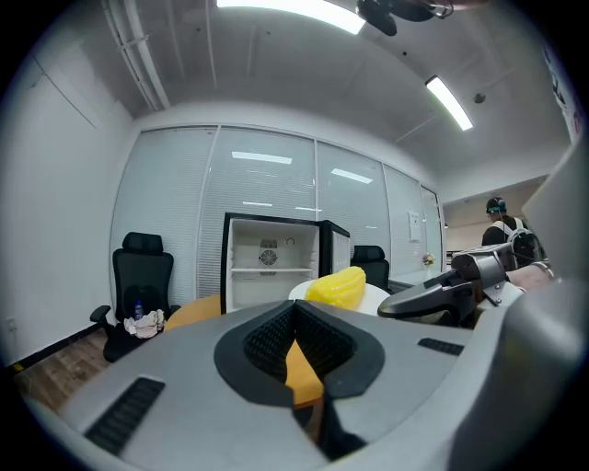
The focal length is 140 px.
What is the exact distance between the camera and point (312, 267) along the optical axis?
1.972ft

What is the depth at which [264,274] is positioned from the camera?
2.253 ft

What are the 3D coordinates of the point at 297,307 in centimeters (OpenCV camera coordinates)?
(0.3, 5.6, 9.7)

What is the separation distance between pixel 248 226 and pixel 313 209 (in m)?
0.844

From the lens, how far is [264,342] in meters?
0.069

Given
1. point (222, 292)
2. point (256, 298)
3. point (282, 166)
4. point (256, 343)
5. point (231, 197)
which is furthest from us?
point (282, 166)

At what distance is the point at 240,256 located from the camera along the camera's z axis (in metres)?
0.659

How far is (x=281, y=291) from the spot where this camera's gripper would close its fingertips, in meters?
0.648

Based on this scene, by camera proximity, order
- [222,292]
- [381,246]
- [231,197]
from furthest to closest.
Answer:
[381,246]
[231,197]
[222,292]

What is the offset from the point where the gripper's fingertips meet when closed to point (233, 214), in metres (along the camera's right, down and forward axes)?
(-0.231, -0.123, 0.371)

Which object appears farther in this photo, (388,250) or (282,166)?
(388,250)

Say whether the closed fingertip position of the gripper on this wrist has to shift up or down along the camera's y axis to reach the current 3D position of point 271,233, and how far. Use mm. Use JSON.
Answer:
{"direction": "up", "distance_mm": 56}

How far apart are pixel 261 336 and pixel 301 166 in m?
1.467

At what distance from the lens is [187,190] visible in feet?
3.309

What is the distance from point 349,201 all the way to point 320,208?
36.8cm

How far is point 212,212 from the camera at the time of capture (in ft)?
3.478

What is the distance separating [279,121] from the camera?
131.9 cm

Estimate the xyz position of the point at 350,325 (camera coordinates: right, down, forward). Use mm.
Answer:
(31, 52, 67)

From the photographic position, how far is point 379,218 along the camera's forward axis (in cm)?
152.6

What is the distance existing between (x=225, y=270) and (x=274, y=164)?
3.732 ft

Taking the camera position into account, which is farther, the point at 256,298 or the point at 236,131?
the point at 236,131

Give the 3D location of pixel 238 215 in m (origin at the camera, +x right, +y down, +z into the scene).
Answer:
(-0.203, -0.066, 0.486)

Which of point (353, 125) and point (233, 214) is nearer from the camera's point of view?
point (233, 214)

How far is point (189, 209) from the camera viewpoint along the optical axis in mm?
1004

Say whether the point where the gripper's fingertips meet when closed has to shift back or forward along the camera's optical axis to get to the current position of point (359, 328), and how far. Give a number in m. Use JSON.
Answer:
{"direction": "back", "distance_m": 0.048}

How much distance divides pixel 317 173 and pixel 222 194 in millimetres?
940

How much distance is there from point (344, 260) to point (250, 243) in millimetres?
504
